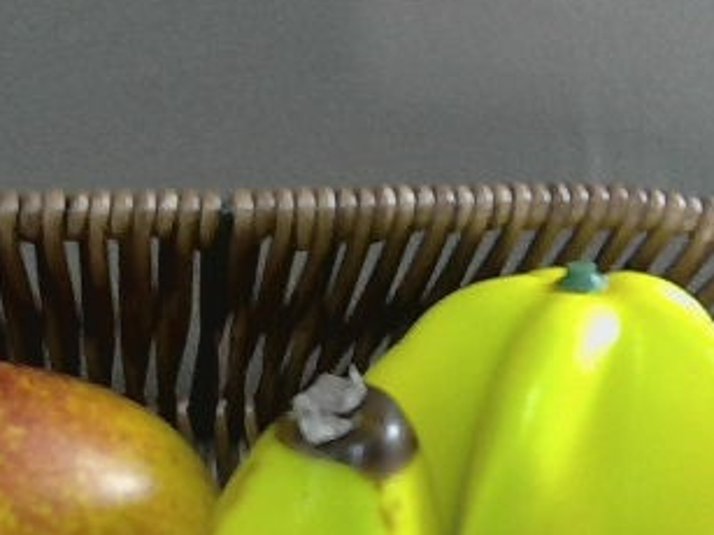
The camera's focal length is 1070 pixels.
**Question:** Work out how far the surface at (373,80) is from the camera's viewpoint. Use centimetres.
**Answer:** ~21.1 centimetres

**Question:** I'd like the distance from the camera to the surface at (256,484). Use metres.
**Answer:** ~0.132 metres

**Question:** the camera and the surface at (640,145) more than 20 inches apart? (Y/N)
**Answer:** N

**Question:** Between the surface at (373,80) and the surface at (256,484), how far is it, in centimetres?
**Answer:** ~10.2 centimetres

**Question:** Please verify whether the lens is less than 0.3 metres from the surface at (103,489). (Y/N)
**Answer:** Y

